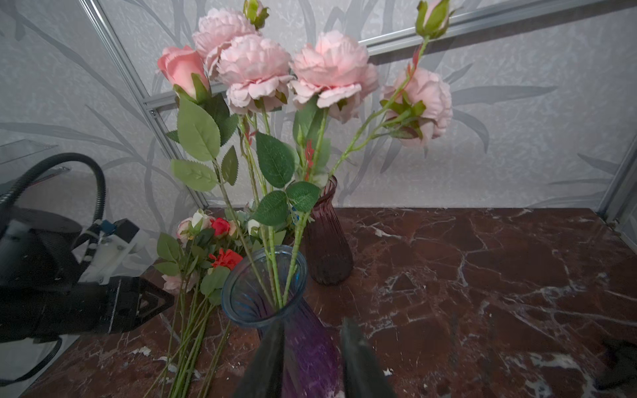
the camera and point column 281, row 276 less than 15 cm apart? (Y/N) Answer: N
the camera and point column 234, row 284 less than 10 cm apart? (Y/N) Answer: N
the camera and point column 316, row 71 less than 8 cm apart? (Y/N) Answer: N
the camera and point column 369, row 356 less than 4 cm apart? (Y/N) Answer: N
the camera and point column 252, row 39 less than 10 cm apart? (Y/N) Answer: N
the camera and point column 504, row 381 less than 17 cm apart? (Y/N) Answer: N
